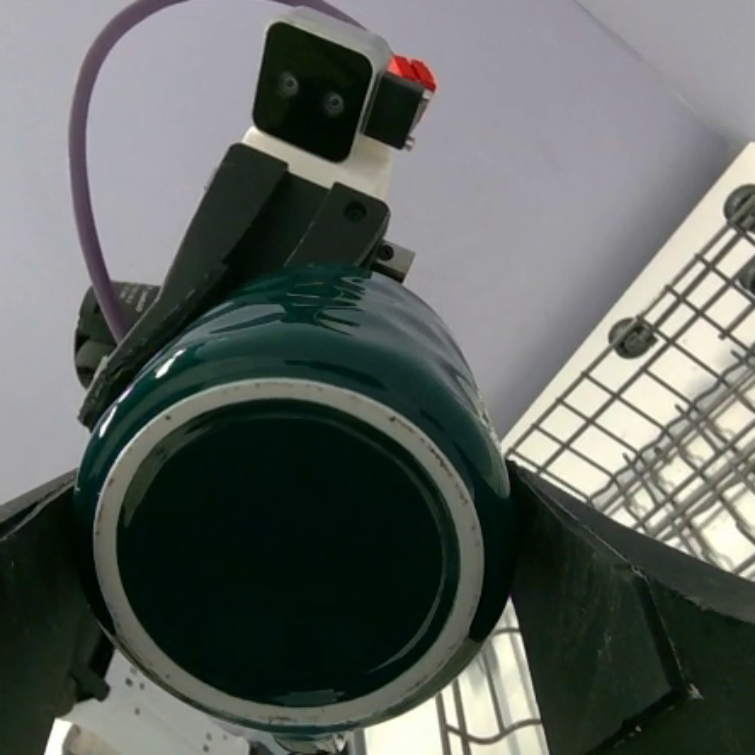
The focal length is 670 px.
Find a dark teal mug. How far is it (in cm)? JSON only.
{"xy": [298, 524], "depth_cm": 11.7}
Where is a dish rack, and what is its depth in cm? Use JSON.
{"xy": [703, 419], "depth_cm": 51.9}
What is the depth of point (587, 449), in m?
0.63
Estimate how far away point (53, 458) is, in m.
0.81
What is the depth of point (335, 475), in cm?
11.3
